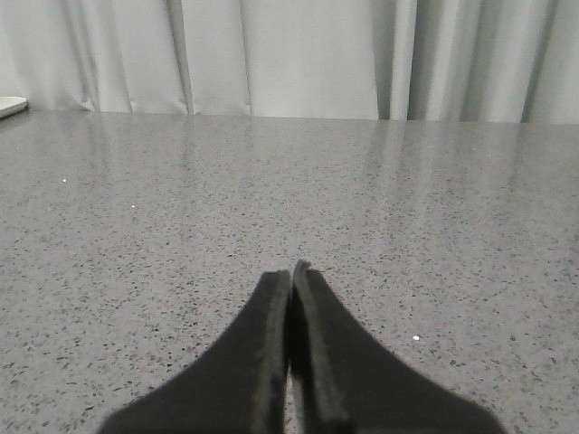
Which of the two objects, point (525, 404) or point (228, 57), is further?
point (228, 57)

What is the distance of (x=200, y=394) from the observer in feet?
0.207

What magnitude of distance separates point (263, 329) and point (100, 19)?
2.181ft

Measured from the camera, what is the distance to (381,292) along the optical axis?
26.7cm

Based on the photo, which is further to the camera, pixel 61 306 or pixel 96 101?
pixel 96 101

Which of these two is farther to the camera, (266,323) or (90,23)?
(90,23)

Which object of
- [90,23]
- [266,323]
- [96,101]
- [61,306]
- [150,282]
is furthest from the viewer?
[96,101]

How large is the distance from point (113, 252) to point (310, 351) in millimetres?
253

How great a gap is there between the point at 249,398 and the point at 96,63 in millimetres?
696

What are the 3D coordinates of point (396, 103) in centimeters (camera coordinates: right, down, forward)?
(16.2, -14.2, 67.9)

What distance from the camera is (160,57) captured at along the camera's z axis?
642 mm

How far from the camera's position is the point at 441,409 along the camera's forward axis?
2.39 inches

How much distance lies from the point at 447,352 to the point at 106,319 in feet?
0.586

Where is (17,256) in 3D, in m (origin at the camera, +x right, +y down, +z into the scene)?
(-0.181, 0.040, 0.297)

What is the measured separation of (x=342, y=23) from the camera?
24.49 inches

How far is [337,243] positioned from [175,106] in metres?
0.445

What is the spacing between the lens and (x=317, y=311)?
0.311 feet

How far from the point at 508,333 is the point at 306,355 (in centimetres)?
19.3

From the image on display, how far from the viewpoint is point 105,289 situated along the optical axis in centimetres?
26.5

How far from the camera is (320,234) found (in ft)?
1.095

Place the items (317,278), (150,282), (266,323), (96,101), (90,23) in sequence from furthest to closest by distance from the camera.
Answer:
(96,101) > (90,23) > (150,282) > (317,278) > (266,323)

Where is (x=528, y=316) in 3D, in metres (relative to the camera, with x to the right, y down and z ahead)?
(0.133, 0.067, 0.250)

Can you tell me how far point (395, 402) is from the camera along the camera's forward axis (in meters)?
0.062
